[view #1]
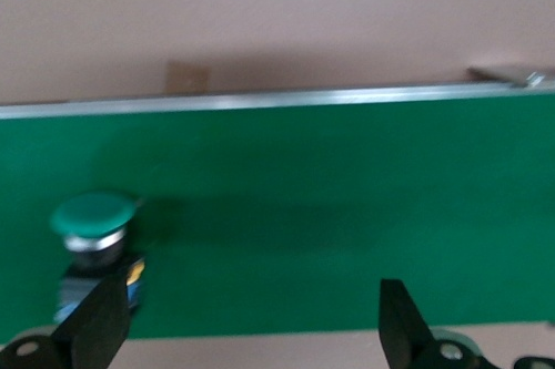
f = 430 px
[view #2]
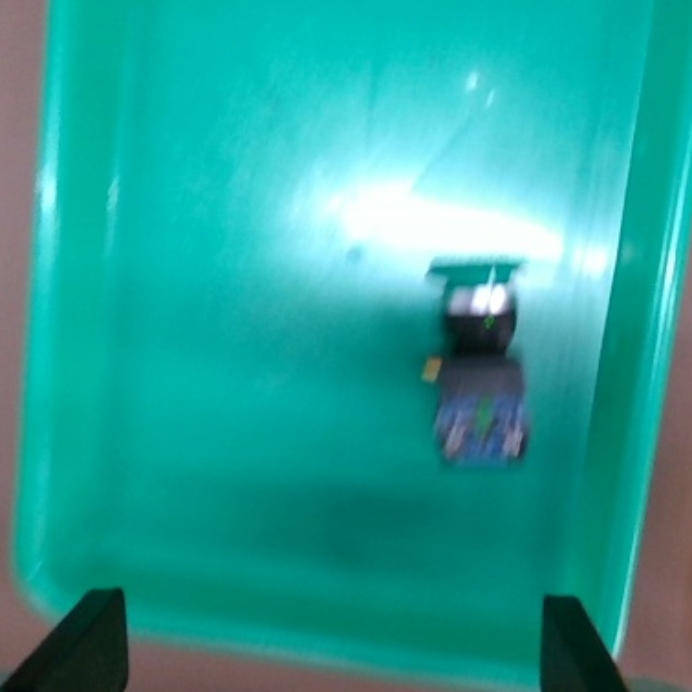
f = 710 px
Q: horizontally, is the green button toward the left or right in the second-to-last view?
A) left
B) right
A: A
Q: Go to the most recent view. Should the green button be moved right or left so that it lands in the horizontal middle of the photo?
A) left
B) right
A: A
